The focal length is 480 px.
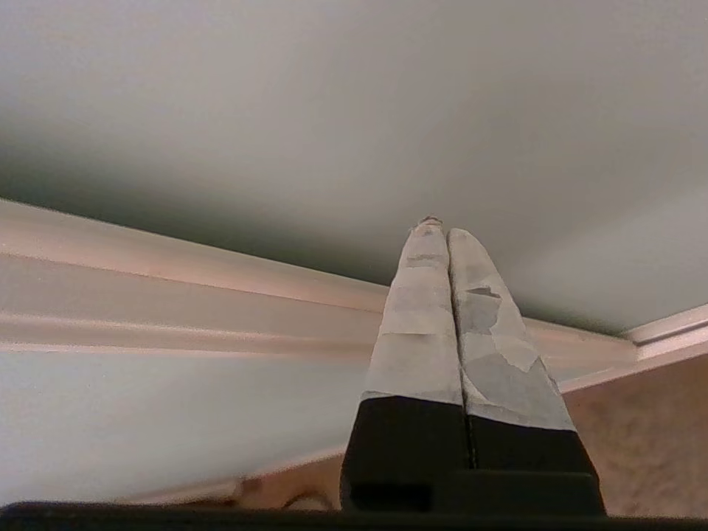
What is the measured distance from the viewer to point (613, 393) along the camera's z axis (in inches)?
28.10

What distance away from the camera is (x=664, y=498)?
64.2 cm

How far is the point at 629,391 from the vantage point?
70.1 centimetres

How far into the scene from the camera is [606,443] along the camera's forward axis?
0.706m

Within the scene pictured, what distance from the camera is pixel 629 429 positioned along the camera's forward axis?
0.689 meters

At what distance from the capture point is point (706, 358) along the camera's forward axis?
64.4 centimetres

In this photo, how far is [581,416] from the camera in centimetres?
73.6

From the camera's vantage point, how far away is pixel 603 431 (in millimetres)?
713

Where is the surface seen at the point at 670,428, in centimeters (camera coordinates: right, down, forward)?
(46.9, 24.3, 65.6)

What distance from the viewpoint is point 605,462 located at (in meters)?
0.700
